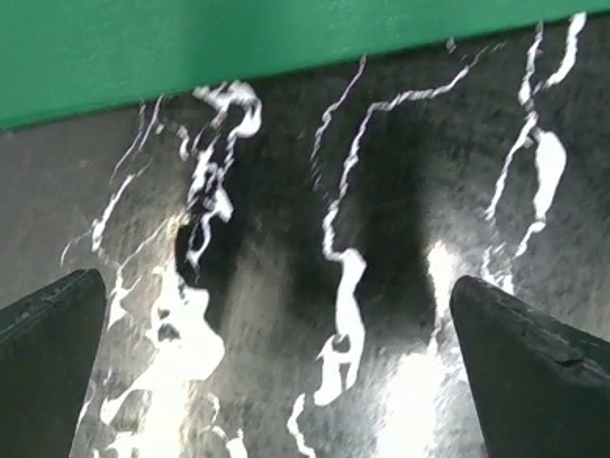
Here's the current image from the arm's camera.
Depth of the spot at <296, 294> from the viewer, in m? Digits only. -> 0.203
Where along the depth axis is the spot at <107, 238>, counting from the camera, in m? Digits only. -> 0.202
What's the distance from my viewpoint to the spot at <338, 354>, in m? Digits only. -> 0.204
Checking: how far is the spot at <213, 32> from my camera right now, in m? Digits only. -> 0.191
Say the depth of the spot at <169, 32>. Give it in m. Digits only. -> 0.191
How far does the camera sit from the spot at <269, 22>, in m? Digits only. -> 0.190
